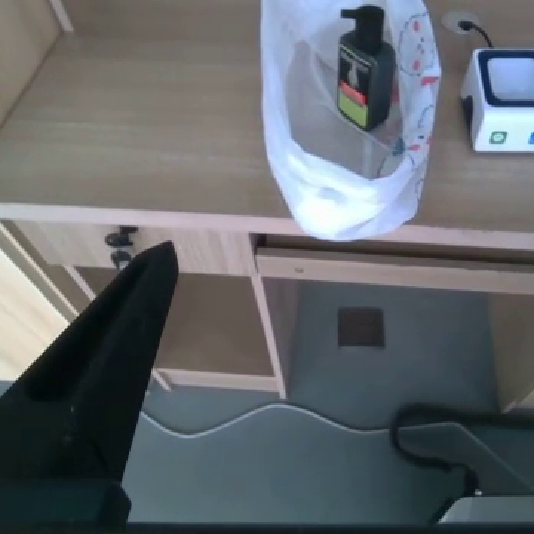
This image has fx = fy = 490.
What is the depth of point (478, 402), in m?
1.101
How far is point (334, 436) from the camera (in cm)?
106.4
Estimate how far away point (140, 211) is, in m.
0.507
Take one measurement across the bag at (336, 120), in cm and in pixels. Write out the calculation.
Actual size ≈ 16.8 cm
Edge pixels: (263, 120), (433, 120)
Size in pixels = 433 - 263 = 170 px
